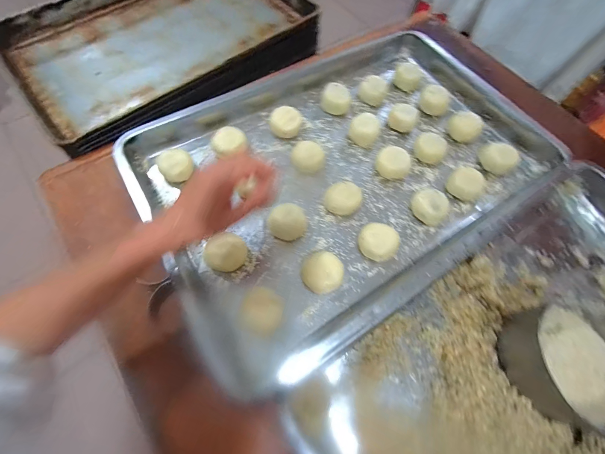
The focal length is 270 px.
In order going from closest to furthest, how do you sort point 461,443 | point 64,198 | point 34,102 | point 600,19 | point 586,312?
point 461,443, point 586,312, point 64,198, point 34,102, point 600,19

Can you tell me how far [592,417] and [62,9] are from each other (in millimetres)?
1168

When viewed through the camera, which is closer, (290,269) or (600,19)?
(290,269)

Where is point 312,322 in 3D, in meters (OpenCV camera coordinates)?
(0.012, 0.117, 0.330)

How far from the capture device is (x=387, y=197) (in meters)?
0.418

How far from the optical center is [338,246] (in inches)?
14.96

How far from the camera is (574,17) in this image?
122.8 centimetres

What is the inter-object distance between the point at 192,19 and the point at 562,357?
36.67 inches

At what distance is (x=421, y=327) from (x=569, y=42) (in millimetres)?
1752

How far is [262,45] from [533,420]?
2.376ft

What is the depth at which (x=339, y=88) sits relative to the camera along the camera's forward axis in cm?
47.7

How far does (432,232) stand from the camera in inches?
15.51

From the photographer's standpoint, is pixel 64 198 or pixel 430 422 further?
pixel 64 198

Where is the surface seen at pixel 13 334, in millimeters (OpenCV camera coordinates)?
(-229, 86, 213)

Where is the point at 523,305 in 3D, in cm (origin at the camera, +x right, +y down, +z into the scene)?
(30.0, 10.6, 36.3)

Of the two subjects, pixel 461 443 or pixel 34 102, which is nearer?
pixel 461 443

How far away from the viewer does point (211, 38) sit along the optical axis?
2.047 feet

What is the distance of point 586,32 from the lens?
3.979 feet

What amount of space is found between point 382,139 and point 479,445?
0.428 meters

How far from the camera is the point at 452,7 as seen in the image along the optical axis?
58.31 inches

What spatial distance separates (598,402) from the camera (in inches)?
12.19

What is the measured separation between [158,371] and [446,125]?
0.587 metres

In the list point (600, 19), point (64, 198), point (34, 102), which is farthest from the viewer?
point (600, 19)
